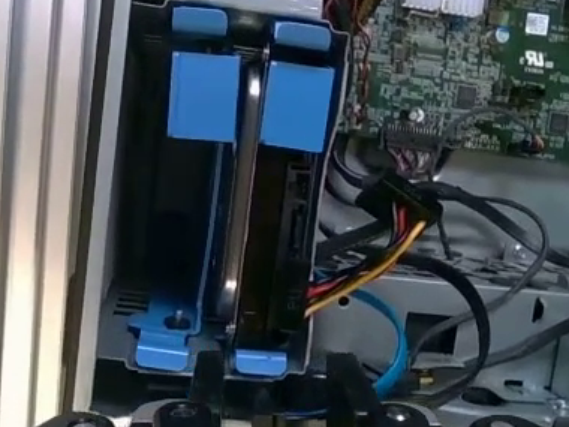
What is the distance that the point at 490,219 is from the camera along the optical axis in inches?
13.98

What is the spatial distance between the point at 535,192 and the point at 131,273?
24.5cm

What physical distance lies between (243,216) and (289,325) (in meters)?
0.038

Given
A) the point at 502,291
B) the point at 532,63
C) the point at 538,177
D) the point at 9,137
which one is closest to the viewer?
the point at 502,291

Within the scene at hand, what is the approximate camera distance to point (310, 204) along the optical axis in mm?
196

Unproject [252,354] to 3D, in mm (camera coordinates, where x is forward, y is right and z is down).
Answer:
(189, -10, 45)

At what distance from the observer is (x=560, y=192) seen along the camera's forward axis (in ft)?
1.226

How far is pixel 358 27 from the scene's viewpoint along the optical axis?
26.8 centimetres

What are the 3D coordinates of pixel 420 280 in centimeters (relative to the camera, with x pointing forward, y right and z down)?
(26.2, 5.8, 2.9)

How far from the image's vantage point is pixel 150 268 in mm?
318

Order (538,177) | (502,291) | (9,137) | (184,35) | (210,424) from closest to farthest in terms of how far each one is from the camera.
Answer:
(210,424), (184,35), (502,291), (9,137), (538,177)

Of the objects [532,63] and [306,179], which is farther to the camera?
[532,63]

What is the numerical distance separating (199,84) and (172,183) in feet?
0.508

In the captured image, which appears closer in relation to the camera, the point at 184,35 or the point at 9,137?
the point at 184,35

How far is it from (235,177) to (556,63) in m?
0.243

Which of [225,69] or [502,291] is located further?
[502,291]

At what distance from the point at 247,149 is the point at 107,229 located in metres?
0.051

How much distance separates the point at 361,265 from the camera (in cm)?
19.2

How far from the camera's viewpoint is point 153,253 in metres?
0.328

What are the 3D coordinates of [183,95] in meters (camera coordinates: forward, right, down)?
(0.179, -0.031, -0.036)

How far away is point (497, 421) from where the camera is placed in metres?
0.116

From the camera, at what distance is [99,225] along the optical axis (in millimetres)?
169

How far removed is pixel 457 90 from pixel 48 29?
23.2cm
